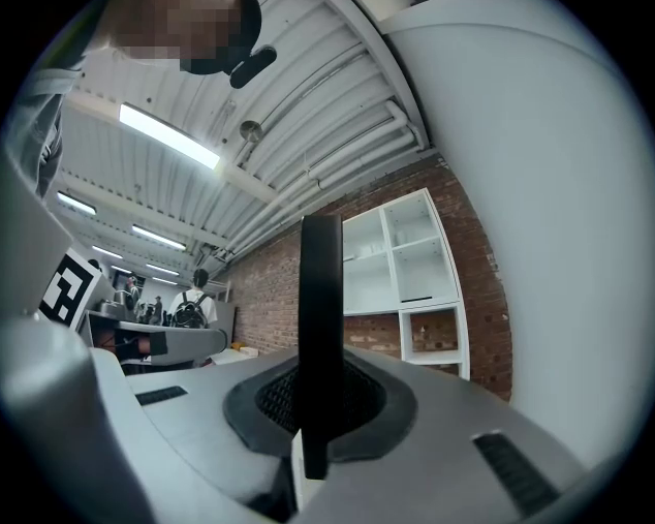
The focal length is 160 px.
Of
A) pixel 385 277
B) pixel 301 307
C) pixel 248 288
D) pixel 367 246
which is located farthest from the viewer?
pixel 248 288

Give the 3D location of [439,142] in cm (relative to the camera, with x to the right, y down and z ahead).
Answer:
(93.0, -100.2, 94.9)

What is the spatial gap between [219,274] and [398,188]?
4.660m

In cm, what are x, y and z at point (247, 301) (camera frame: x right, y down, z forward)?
(-133.1, 65.1, 239.6)

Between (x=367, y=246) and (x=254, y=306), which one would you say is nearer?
(x=367, y=246)

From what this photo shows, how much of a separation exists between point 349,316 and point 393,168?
143.9 cm

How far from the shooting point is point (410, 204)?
34.59 inches

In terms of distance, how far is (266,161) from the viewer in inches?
63.96

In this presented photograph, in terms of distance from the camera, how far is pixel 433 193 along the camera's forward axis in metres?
1.047

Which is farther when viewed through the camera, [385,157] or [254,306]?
[254,306]

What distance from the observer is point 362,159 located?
122.8cm

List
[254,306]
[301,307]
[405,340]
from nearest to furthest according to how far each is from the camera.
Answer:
[301,307] < [405,340] < [254,306]

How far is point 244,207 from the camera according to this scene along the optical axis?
228.5 cm

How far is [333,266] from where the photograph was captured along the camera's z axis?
8.9 cm

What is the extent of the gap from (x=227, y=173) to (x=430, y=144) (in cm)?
216.0

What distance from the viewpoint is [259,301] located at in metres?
2.140

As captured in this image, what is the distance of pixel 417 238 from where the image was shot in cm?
96.7

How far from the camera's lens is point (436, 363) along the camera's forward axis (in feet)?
1.749

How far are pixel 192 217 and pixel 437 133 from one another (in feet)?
12.394

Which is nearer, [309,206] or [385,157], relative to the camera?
[385,157]

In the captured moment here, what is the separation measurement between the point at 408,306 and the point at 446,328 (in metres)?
0.384

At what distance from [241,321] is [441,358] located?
2.720 meters

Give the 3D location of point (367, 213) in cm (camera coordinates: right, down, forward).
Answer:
(26.6, -32.6, 100.7)
